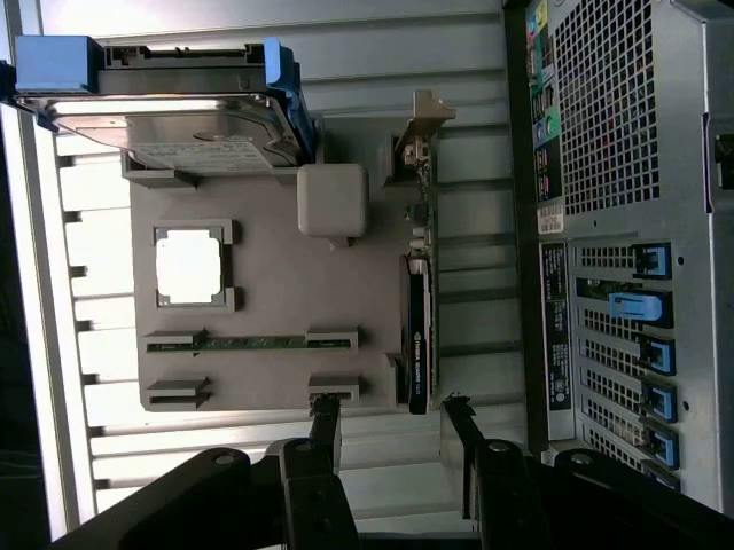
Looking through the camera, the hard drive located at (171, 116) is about 18.0 centimetres away.
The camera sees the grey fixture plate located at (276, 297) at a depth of 32.4 centimetres.
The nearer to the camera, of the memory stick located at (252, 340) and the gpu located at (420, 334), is the gpu.
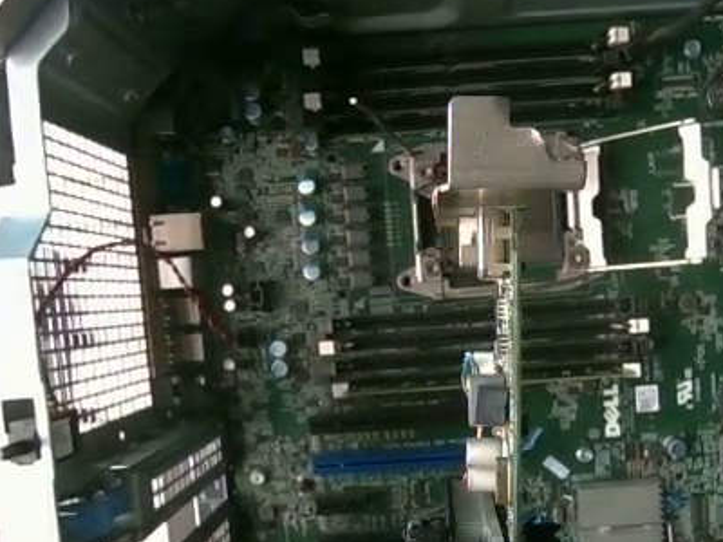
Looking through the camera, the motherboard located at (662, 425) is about 33.6 centimetres away.
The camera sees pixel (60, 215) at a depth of 26.9 centimetres.
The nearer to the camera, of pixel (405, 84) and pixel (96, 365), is pixel (96, 365).
